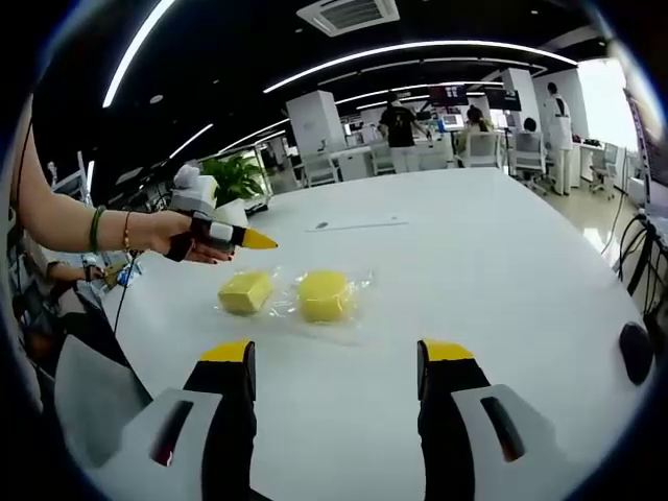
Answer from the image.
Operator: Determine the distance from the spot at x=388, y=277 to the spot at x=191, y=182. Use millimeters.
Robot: Roughly 352 millimeters in a straight line.
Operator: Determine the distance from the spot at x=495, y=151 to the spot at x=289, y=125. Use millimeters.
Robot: Roughly 5259 millimeters in a straight line.
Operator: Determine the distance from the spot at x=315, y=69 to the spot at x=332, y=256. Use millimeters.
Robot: Roughly 4429 millimeters in a straight line.
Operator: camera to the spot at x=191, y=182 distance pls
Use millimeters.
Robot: I'd estimate 274 millimeters.
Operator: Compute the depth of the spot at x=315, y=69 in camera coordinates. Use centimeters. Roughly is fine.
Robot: 323 centimeters from the camera.
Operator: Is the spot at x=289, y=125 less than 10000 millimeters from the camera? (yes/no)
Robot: yes
